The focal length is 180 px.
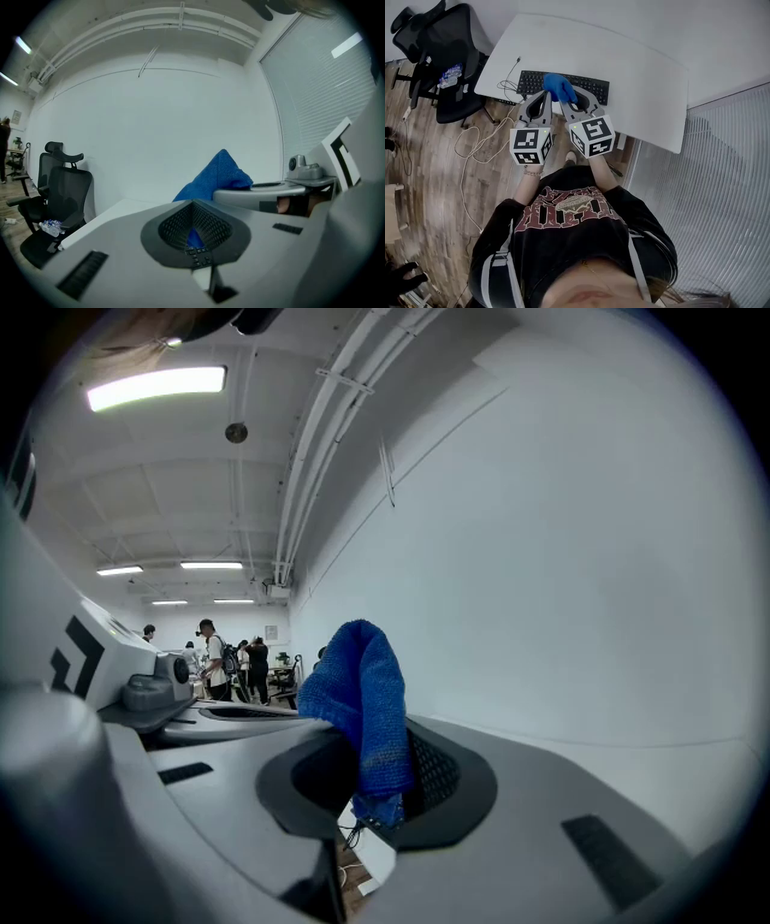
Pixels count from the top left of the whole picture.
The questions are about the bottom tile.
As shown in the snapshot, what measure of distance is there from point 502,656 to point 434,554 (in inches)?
20.48

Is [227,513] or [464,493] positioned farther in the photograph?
[227,513]

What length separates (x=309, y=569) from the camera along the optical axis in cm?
273.2

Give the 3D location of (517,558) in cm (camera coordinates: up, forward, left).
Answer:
(21.0, 50.2, -44.4)

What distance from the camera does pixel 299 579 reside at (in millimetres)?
3332

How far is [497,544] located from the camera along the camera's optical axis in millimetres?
557

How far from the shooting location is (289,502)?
155.5cm

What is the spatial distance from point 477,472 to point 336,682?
2.961 ft

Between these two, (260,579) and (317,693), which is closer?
(317,693)

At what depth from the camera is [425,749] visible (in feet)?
0.233

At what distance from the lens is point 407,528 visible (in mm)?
946

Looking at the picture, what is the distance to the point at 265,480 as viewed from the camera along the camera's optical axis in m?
1.923

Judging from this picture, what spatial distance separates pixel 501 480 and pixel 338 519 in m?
1.647

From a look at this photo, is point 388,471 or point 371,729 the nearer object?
point 371,729

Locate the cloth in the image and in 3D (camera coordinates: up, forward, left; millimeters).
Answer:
(362, 698), at (-42, 94, 11)

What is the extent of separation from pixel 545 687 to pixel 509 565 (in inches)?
15.98

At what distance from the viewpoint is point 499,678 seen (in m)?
0.565

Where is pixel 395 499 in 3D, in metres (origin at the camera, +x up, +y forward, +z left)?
(0.773, 1.020, -0.076)
